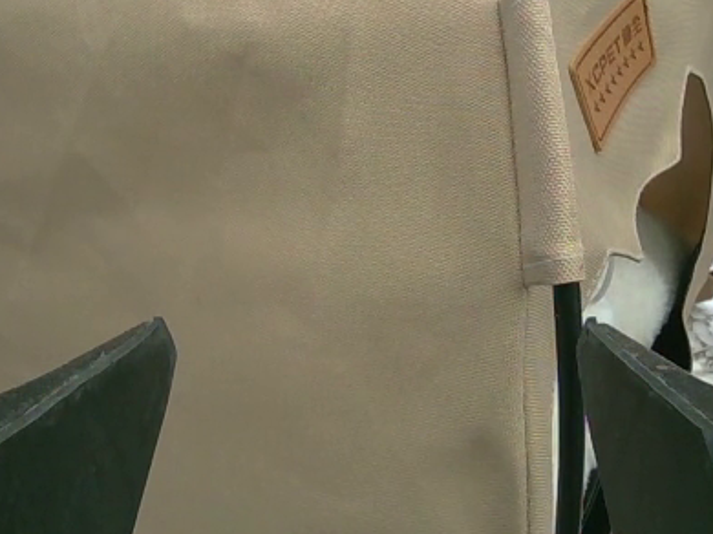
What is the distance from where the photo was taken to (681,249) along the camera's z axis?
16.28 inches

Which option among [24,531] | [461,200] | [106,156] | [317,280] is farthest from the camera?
[106,156]

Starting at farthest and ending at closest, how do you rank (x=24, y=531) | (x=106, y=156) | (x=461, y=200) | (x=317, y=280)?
(x=106, y=156), (x=317, y=280), (x=461, y=200), (x=24, y=531)

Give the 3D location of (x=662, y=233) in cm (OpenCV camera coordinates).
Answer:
(18.1, -2.0, 41.0)

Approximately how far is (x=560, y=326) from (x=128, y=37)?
151mm

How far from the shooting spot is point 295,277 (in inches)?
8.30

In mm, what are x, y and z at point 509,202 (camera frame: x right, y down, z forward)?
(38, -16, 174)

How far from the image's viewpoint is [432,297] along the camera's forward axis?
190 millimetres

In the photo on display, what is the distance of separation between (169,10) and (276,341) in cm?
10.2

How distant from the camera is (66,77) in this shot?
0.228 m

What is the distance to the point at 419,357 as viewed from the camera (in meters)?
0.195

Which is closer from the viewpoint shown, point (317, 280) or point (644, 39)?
point (317, 280)

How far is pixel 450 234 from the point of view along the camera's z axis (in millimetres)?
184

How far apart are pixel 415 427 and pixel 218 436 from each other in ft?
0.255

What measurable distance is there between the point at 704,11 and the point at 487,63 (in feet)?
0.551

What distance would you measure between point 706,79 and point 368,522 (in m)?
0.239

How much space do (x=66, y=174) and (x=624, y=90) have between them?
7.52 inches

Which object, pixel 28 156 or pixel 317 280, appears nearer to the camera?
pixel 317 280

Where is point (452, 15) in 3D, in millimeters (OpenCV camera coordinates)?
(24, -63, 178)

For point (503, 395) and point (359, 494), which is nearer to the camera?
point (503, 395)

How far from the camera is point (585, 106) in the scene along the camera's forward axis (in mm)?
219

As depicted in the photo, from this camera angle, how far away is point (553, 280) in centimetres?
15.8

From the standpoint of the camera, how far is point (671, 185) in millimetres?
385
